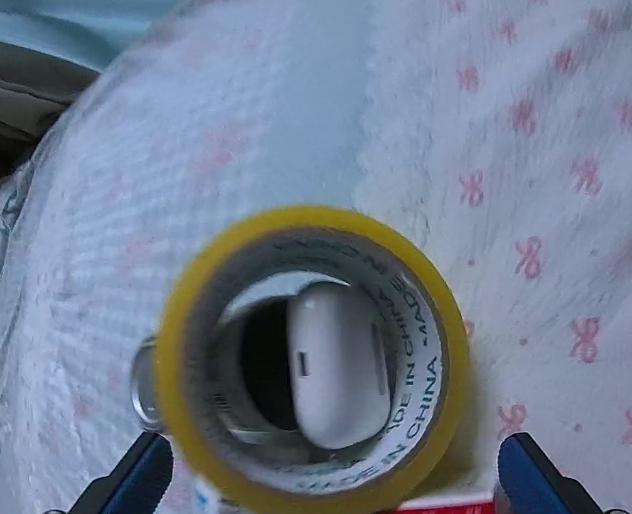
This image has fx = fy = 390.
Query: What's the depth to pixel column 16, row 270? Use a full sentence.
Result: The picture puts pixel column 16, row 270 at a depth of 55.5 cm.
Query: Need to know the nearer one: the yellow tape roll at column 311, row 364 or pixel column 273, row 80. Use a full sentence.
Result: Comparing the yellow tape roll at column 311, row 364 and pixel column 273, row 80, the smaller distance from the camera belongs to the yellow tape roll at column 311, row 364.
Query: Say the depth of pixel column 500, row 267. Use a full sentence.
Result: As far as I can tell, pixel column 500, row 267 is 12.1 cm from the camera.
Query: Check whether the distance from the camera to pixel column 57, row 429 exceeds 50 cm. (Y/N)
Result: N
Query: Is pixel column 60, row 179 located more distant from the camera compared to pixel column 191, row 341? (Y/N)
Result: Y
Query: Estimate the real-world distance between pixel column 16, row 270 and the yellow tape roll at column 311, row 364. Use a full sentence.
Result: Measured point to point, pixel column 16, row 270 and the yellow tape roll at column 311, row 364 are 70.4 cm apart.
